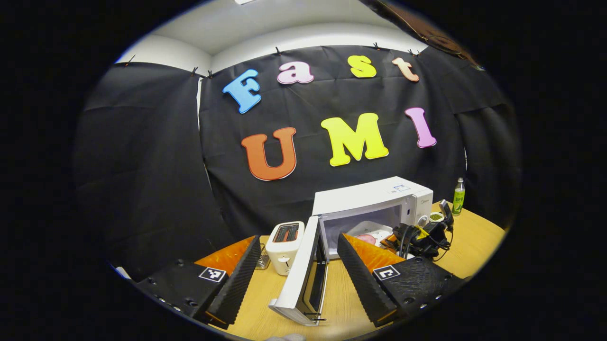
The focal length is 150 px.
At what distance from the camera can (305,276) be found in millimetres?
174

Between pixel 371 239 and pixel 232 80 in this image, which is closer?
pixel 371 239

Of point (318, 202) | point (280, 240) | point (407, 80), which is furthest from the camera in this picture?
point (407, 80)

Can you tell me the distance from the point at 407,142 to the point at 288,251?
0.813 meters

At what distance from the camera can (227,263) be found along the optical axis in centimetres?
8.2

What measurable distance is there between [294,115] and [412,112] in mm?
698

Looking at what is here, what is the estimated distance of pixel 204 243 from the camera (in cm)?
58.2

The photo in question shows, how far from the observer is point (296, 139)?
0.731 m

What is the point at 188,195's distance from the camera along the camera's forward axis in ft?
1.905

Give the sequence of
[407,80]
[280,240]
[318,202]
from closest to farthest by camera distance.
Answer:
[280,240] < [318,202] < [407,80]

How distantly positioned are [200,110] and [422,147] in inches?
53.13

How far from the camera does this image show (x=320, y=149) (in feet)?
2.393

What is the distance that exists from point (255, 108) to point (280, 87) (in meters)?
0.200

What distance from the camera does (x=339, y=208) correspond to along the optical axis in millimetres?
402

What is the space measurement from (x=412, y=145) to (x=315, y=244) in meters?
0.782

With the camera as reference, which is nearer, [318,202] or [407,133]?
[318,202]

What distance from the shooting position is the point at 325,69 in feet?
2.255

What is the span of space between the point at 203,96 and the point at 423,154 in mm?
1396

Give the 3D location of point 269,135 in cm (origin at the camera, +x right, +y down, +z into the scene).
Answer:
(-16.9, -21.4, 73.4)

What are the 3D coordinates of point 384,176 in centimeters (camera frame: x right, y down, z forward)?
(42.7, 2.1, 70.3)

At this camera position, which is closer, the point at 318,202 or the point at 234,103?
the point at 318,202

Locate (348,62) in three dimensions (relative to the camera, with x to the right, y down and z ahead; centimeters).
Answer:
(28.7, -77.9, 66.4)

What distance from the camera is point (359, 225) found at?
1.724ft
